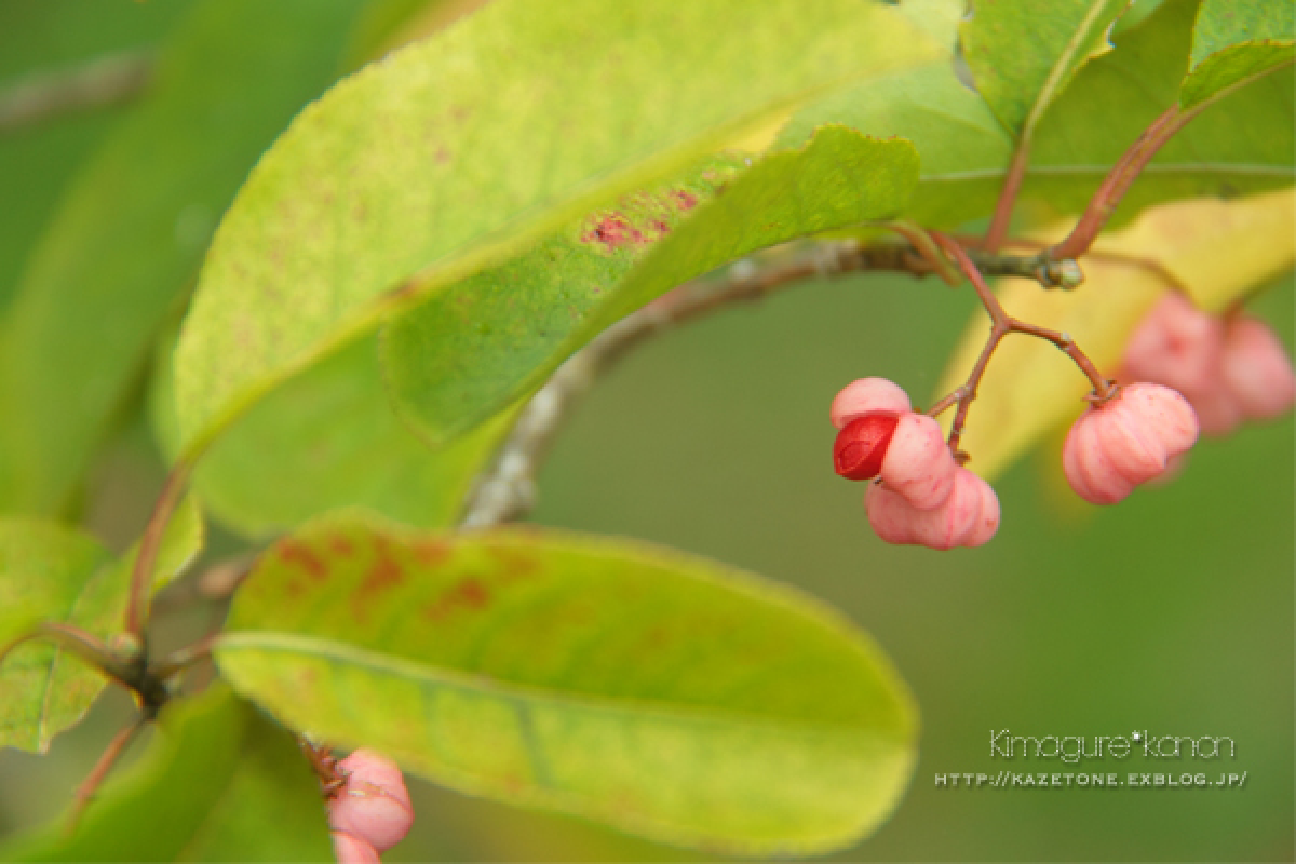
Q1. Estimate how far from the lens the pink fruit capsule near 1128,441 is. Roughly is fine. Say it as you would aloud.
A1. Five inches.

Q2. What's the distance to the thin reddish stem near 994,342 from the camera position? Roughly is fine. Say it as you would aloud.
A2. Four inches.

